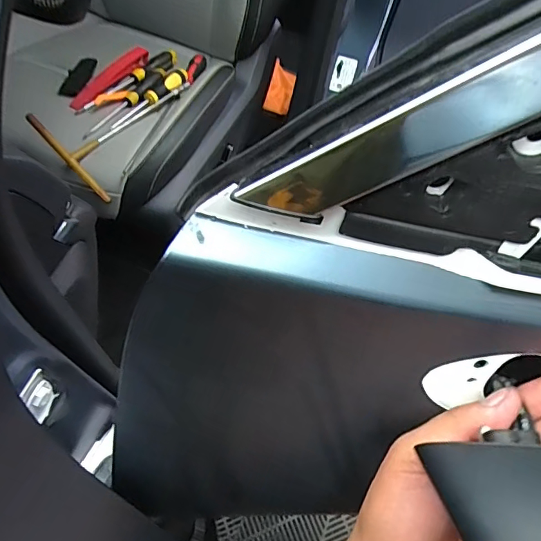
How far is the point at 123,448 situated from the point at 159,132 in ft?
2.228

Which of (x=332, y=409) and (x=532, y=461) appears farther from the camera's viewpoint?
(x=332, y=409)

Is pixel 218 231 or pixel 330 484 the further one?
pixel 330 484

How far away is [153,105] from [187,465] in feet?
2.492

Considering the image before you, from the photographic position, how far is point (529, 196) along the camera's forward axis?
191 mm

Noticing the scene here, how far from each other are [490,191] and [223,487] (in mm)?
242

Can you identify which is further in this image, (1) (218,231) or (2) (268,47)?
(2) (268,47)

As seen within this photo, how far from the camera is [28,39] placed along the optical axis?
2.418ft

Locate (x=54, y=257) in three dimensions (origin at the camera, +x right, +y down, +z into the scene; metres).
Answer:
(-0.196, -0.012, 0.426)

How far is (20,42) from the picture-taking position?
71.3 cm

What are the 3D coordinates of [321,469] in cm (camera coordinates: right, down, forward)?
(3.2, 12.6, 29.7)

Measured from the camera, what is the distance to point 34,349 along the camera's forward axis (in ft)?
0.796

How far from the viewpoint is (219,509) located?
31.5cm

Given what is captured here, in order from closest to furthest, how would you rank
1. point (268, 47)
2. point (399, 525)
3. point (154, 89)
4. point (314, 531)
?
point (399, 525), point (314, 531), point (154, 89), point (268, 47)

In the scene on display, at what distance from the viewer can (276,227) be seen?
209mm

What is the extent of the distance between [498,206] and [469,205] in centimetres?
1.2

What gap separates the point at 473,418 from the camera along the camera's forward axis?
0.229 m

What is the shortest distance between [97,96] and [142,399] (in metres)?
0.787

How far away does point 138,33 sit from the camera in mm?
1145

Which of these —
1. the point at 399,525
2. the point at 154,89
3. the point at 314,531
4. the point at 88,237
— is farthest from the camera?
the point at 154,89

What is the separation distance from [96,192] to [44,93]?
22.6cm

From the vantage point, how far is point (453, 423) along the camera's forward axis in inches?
9.14

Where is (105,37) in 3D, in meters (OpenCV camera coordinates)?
(-0.377, -0.531, 1.071)
